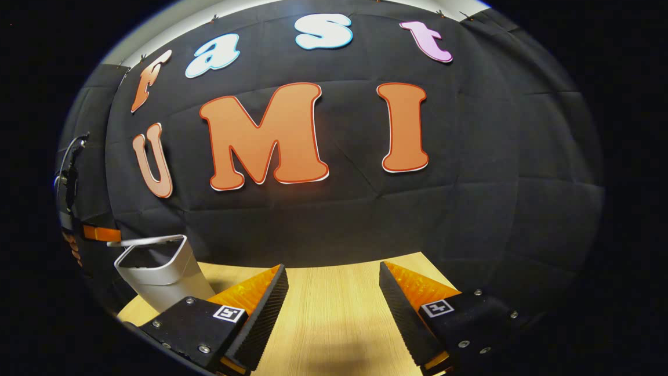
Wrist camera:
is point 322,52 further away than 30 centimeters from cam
yes
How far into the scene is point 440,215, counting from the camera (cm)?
Approximately 60.7 centimeters.
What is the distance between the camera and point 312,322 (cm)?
Close to 37.9 centimeters.
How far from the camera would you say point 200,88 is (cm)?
Roughly 43.6 centimeters.
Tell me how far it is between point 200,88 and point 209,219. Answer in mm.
Roughly 551 millimeters in a straight line.
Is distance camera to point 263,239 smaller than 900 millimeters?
yes
